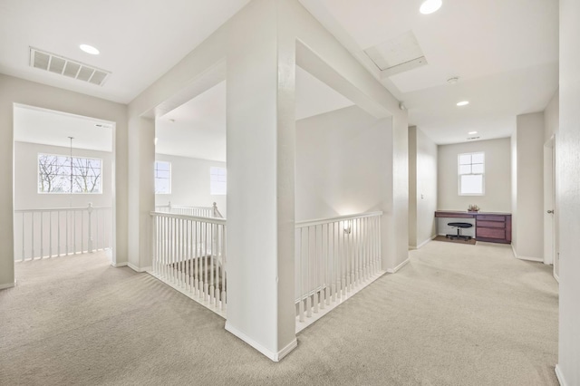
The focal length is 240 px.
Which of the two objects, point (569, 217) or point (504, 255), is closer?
point (569, 217)

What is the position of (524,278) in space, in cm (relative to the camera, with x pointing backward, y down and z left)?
(-340, 121, -331)

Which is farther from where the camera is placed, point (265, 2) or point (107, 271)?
point (107, 271)

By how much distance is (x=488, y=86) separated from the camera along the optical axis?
3359mm

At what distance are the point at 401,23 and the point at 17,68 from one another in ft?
14.0

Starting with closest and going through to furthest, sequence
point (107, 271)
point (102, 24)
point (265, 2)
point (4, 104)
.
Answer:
1. point (265, 2)
2. point (102, 24)
3. point (4, 104)
4. point (107, 271)

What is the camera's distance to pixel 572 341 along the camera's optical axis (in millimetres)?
1332

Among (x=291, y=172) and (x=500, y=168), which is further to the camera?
(x=500, y=168)

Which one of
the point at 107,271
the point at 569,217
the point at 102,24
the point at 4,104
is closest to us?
the point at 569,217

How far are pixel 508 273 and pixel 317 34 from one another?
4.31 meters

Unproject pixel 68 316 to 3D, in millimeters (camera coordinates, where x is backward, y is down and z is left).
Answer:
(-2336, 1202, 2153)

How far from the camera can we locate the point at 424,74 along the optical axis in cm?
305

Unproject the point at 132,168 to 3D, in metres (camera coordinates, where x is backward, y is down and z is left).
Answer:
(-3.83, -0.40, 2.50)

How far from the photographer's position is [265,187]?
1819 mm

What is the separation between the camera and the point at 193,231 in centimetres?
333

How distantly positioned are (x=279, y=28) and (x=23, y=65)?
321cm

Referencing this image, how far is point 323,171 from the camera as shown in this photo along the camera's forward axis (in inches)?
186

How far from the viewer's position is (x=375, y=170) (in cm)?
389

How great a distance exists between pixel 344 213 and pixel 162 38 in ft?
11.6

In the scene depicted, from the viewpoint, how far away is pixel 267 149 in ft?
5.92

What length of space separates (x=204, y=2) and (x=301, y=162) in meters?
3.48

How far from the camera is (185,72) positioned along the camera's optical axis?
8.87 ft

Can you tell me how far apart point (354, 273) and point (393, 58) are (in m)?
2.68
